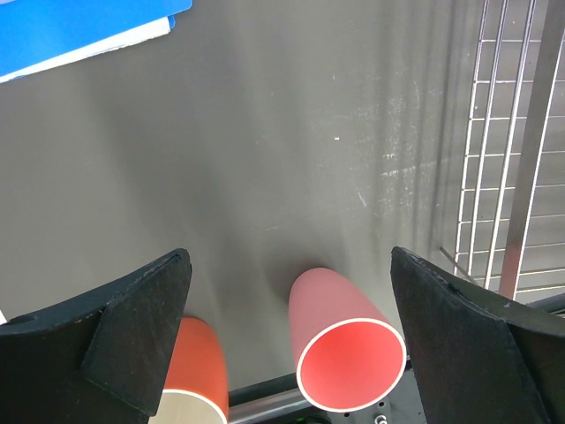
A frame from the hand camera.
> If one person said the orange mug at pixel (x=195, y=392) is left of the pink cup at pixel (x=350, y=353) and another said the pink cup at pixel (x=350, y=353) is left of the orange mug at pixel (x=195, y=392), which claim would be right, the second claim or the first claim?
The first claim.
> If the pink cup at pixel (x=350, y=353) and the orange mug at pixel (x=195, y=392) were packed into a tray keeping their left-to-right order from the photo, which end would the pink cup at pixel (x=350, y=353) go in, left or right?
Right.
